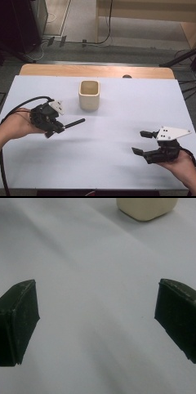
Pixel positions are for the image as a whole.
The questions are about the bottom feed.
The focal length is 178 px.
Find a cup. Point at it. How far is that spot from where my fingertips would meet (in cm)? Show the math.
Where the fingertips would meet: at (98, 306), depth ≈ 11.2 cm
Cup: at (146, 207), depth ≈ 26.4 cm
Forward = object depth - fingertip depth = 26.4 - 11.2 = 15.2 cm
Right of the fingertips ≈ 8.4 cm
Down from the fingertips ≈ -13.9 cm
Straight-line distance = sqrt(forward^2 + right^2 + down^2) = sqrt(15.2^2 + 8.4^2 + (-13.9)^2) = 22.2 cm
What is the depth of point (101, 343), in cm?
17.4
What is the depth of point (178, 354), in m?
0.16
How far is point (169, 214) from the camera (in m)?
0.30
